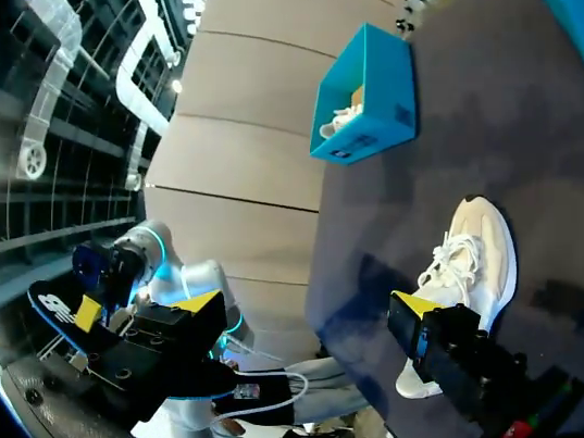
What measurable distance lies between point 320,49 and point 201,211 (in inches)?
66.92

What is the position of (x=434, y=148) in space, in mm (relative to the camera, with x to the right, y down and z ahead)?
(276, -137, 368)

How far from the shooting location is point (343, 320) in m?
0.638

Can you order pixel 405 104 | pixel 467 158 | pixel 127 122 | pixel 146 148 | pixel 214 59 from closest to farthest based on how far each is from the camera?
1. pixel 467 158
2. pixel 405 104
3. pixel 214 59
4. pixel 127 122
5. pixel 146 148

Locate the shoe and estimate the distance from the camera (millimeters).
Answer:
(469,259), 204 millimeters

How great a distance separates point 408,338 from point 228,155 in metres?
1.804

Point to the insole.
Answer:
[53, 310]

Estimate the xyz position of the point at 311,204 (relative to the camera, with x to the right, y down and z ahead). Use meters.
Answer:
(0.153, -0.110, 1.782)

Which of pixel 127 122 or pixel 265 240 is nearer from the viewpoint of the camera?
pixel 265 240

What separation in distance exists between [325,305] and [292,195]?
1.103m

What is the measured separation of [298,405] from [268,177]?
1547 mm

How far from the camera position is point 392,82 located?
40.5 centimetres

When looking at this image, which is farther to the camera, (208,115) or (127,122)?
(127,122)

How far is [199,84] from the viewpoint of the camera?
1610 millimetres

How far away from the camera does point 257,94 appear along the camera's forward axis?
1725mm

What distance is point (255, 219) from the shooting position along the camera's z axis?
1.724m

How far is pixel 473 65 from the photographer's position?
0.243 metres

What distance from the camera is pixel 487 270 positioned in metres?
0.191

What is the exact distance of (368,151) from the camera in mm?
581
